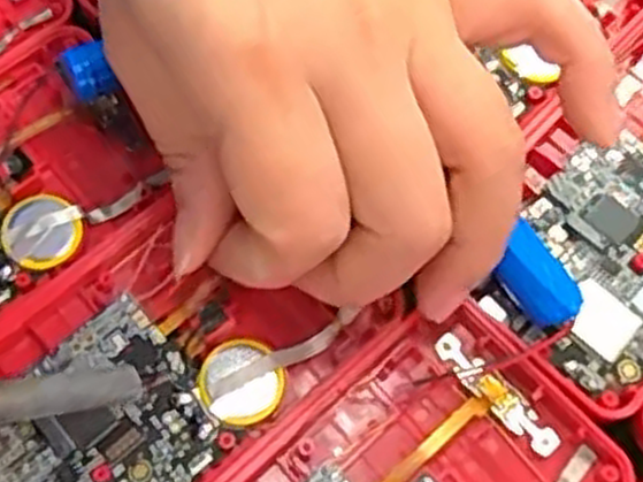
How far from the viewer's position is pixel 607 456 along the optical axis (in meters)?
0.216

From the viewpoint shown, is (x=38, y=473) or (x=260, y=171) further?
(x=38, y=473)

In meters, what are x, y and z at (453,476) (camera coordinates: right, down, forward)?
(0.030, 0.054, 0.217)

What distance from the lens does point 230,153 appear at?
0.178 metres

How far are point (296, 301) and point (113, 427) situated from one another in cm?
5.3

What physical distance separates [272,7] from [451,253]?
0.069 meters

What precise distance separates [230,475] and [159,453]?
0.017 meters

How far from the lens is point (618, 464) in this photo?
215 mm

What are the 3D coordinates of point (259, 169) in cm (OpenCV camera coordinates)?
(-1.2, -1.4, 17.7)

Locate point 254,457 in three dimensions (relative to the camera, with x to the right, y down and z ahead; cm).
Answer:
(-1.5, 4.9, 21.0)

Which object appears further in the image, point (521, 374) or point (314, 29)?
point (521, 374)

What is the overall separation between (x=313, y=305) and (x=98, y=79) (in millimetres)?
79

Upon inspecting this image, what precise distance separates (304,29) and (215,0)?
18 mm

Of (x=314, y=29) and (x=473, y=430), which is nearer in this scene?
(x=314, y=29)

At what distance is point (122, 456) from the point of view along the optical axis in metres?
0.209

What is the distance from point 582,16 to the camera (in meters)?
0.199

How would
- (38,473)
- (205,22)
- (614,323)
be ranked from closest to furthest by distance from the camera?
(205,22)
(38,473)
(614,323)

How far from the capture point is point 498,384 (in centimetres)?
22.5

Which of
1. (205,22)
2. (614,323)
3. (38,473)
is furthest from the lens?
(614,323)

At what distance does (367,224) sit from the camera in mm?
189

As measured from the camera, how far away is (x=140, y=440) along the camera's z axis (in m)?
0.211

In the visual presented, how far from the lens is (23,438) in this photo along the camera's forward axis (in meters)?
0.209

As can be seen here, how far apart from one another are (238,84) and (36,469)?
0.101m
